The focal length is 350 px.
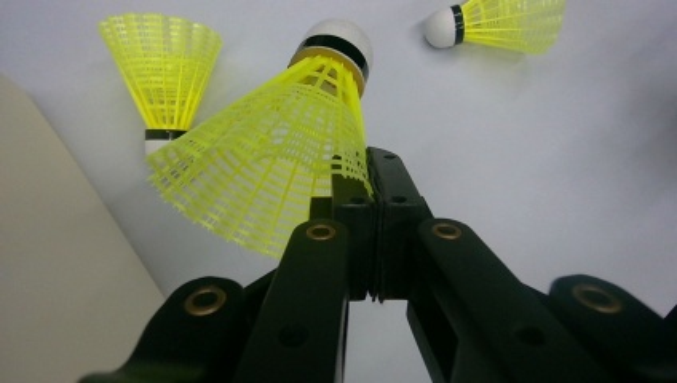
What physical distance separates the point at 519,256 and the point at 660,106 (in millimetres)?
181

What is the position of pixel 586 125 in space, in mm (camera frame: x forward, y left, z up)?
(264, -191, 51)

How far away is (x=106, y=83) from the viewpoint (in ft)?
0.734

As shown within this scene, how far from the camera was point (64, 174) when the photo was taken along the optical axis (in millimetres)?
198

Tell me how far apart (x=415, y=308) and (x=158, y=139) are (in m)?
0.175

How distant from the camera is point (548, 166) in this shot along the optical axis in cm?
25.2

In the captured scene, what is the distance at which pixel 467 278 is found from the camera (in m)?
0.064

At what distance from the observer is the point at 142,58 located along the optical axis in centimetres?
18.1

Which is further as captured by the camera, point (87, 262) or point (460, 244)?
point (87, 262)

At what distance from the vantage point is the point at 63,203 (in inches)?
7.64

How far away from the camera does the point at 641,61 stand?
0.284 m

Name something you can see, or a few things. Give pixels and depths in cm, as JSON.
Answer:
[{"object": "bin wall", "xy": [56, 264], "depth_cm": 19.2}]

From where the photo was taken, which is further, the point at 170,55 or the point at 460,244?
the point at 170,55

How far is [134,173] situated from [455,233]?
0.206m

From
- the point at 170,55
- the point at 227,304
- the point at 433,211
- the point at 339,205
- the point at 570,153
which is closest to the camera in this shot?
the point at 227,304

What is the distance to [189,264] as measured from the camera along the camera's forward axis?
20.8 cm

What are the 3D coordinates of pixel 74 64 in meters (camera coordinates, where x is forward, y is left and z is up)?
(0.224, 0.172, 0.083)

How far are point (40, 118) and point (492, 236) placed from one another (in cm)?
29.1
